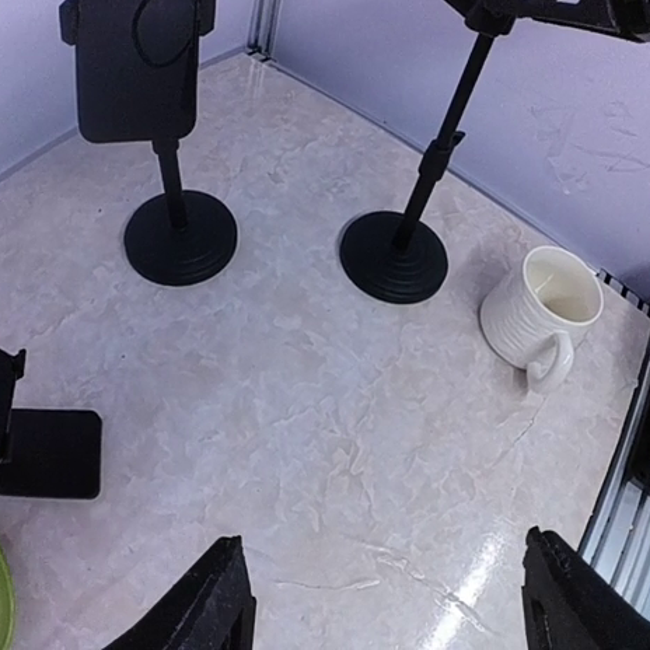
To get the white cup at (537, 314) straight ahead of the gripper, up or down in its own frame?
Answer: Go down.
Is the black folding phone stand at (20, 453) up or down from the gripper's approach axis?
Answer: It's down in the gripper's frame.
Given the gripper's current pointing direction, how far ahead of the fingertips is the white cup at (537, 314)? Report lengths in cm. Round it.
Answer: 31 cm more.
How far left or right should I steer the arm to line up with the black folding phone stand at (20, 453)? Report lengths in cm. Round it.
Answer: My estimate is 28 cm left.
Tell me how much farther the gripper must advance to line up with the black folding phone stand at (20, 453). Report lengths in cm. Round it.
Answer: 16 cm from the fingertips.
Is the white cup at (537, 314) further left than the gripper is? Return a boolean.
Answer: false
